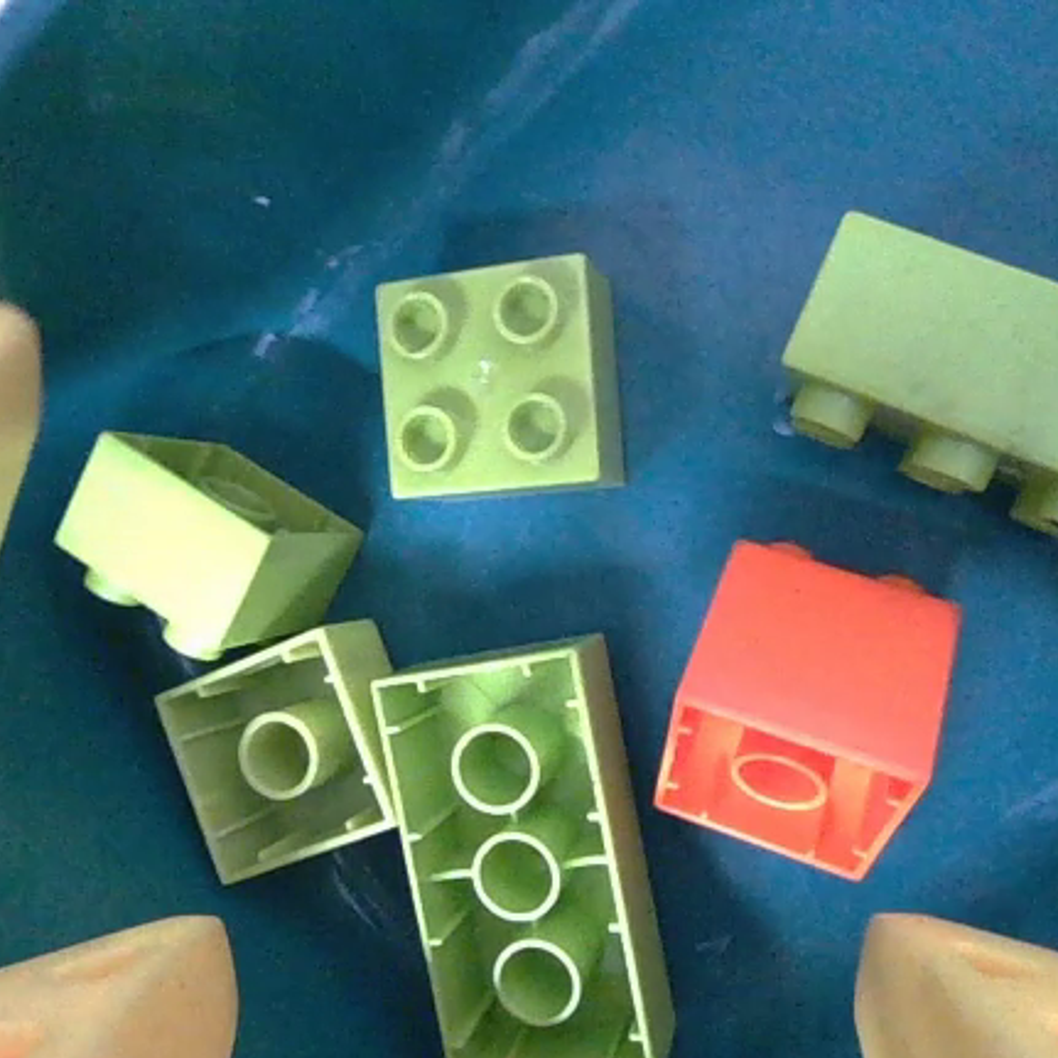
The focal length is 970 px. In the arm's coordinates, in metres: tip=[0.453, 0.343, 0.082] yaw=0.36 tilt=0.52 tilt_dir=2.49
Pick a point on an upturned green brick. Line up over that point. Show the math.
Upturned green brick: at (516, 862)
Spot straight below the gripper: (638, 840)
Offset right in the image ≈ -0.018 m
Offset up in the image ≈ -0.004 m
Image right, in the arm's axes = (cos(yaw), sin(yaw)) = (cos(0.36), sin(0.36)) = (0.936, 0.352)
Image up, in the arm's axes = (-sin(yaw), cos(yaw)) = (-0.352, 0.936)
Move = offset right · image right + offset up · image up = -0.018 · (0.936, 0.352) + (-0.004) · (-0.352, 0.936) = (-0.015, -0.010) m
New position = tip + move = (0.453, 0.343) + (-0.015, -0.010) = (0.438, 0.333) m
Distance to move = √((-0.015)² + (-0.010)²) = 0.018 m
Already lined up (within 0.02 m)? 0.018 < 0.02, so yes
